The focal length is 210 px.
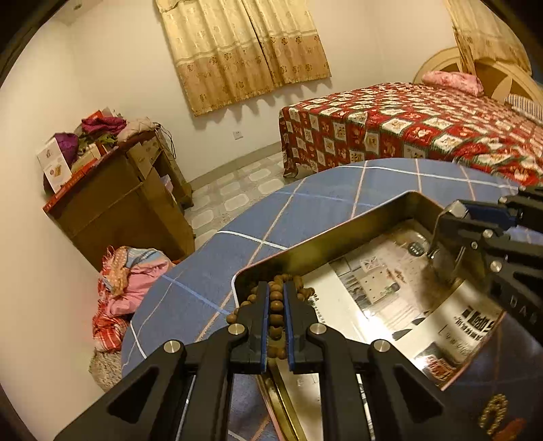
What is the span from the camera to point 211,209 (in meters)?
1.66

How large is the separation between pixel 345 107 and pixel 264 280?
0.86m

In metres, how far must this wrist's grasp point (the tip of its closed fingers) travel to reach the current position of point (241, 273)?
0.04

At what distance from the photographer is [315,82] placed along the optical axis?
1845 millimetres

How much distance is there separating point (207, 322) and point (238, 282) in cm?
6.2

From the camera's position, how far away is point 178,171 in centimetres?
174.2

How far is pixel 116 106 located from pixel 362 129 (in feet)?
6.85

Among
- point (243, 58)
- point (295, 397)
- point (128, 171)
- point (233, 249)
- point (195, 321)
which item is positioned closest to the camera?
point (295, 397)

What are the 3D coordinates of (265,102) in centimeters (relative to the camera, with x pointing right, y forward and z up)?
(-8.3, 184.5, 134.4)

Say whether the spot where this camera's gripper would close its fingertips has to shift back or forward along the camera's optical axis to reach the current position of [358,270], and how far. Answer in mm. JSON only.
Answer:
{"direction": "forward", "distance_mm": 55}

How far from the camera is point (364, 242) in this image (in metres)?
0.20

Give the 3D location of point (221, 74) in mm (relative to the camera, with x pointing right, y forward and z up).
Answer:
(-483, 1483, 1482)

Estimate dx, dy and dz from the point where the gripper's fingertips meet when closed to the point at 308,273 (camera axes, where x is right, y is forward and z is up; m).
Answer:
(0.034, 0.069, -0.004)

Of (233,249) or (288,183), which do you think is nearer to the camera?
(233,249)

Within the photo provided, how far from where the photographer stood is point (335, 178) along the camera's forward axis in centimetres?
30.1

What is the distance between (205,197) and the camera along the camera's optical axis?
185.8 cm

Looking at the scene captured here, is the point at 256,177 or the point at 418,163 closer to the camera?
the point at 418,163

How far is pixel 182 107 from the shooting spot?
1.58 metres

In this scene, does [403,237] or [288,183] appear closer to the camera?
[403,237]

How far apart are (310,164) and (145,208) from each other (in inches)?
37.14

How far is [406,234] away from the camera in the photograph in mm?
194

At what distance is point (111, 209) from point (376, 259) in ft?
3.58

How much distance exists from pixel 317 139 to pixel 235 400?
1.04m

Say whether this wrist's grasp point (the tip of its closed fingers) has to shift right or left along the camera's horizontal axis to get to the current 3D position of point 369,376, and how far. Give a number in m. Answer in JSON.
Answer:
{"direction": "right", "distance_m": 0.033}

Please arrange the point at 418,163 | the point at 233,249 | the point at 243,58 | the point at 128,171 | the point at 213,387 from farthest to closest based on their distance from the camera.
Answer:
1. the point at 243,58
2. the point at 128,171
3. the point at 418,163
4. the point at 233,249
5. the point at 213,387

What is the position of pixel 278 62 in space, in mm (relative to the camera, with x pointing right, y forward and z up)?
(49, 1493, 1623)

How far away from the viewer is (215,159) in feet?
6.62
